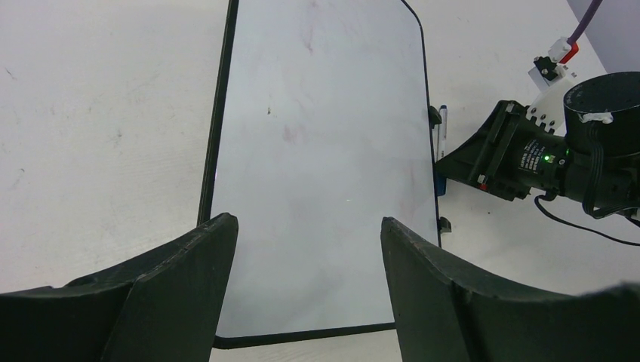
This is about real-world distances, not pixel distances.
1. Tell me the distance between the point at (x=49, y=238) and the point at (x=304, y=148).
About 281 mm.
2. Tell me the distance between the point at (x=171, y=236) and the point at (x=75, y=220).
About 96 mm.
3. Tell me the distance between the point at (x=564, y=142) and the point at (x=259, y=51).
About 292 mm.
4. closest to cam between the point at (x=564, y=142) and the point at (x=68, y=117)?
The point at (x=564, y=142).
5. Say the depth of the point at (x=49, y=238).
About 323 mm.
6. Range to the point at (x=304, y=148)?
About 252 mm.
